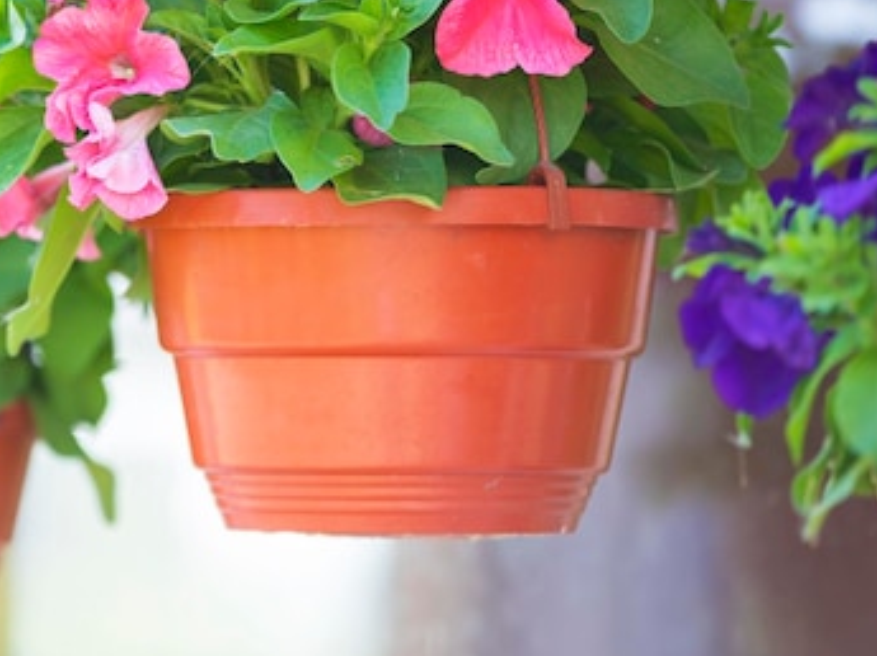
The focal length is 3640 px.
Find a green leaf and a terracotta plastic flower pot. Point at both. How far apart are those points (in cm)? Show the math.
Green leaf: pixel (679, 57), depth: about 147.8 cm
Terracotta plastic flower pot: pixel (405, 352), depth: about 147.1 cm
Gap across the image: about 16.4 cm
Depth gap = 147.8 - 147.1 = 0.7 cm
Straight-line distance = sqrt(gap across the image^2 + depth gap^2) = sqrt(16.4^2 + 0.7^2) = 16.4 cm
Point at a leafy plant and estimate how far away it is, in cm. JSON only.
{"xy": [362, 21], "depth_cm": 142.1}
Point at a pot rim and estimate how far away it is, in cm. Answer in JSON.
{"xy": [405, 212], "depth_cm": 145.9}
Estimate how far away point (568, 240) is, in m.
1.477
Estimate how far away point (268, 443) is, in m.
1.496
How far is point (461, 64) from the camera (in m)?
1.422
